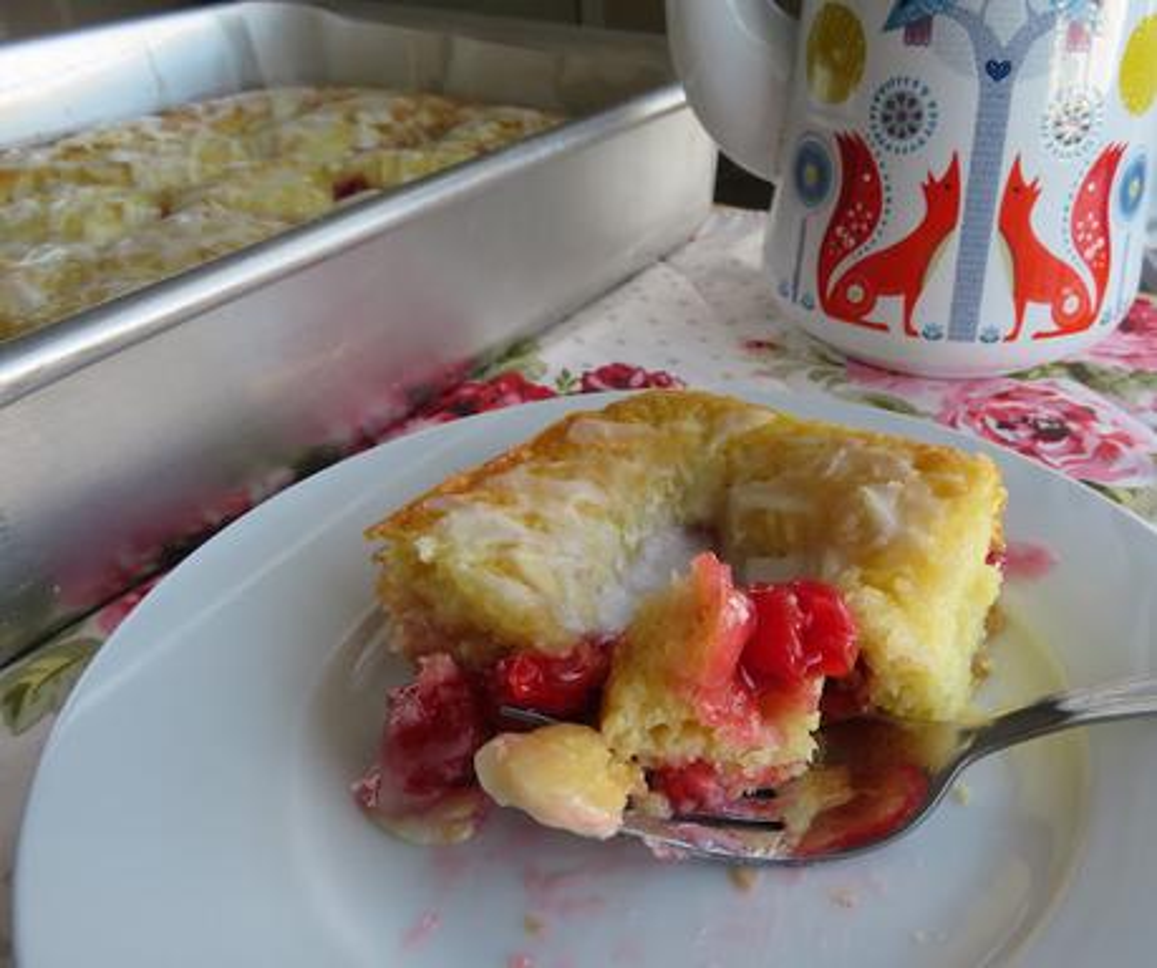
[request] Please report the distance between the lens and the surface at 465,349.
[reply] The surface at 465,349 lies at roughly 314 mm from the camera.
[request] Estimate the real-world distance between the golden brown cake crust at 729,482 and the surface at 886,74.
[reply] The distance of the golden brown cake crust at 729,482 from the surface at 886,74 is about 75 mm.
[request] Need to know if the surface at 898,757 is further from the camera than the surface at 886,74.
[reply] No.
